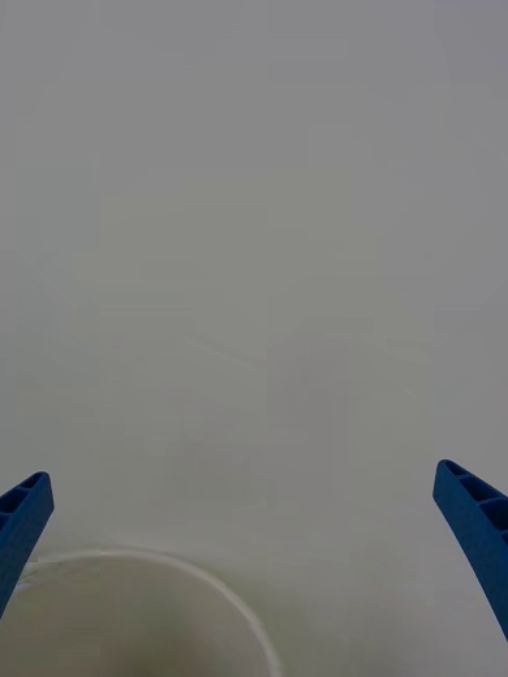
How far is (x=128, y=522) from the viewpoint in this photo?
0.331 meters

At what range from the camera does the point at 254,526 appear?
0.316 metres

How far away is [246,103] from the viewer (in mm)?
304

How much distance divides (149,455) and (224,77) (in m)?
0.234

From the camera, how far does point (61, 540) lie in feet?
1.131

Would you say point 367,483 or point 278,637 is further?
point 278,637

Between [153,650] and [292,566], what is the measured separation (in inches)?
4.62

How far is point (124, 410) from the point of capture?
0.313 m

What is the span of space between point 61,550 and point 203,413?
14.9 cm

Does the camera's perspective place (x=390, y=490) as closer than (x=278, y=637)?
Yes

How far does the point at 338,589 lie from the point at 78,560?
0.545ft

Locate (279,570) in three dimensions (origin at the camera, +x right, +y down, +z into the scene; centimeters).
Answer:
(1.6, 14.7, 32.4)

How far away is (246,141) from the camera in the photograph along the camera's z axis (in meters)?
0.301

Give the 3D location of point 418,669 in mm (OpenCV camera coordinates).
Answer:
(107, 215, 331)

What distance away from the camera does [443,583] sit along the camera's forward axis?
307mm

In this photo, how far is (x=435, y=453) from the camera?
29.6 centimetres

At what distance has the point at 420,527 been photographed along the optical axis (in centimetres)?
30.1

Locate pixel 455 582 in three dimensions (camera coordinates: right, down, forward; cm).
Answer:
(12.0, 14.6, 30.6)

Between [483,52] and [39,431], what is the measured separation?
35.2 centimetres

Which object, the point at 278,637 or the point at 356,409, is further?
the point at 278,637

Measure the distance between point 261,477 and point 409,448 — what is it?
88mm
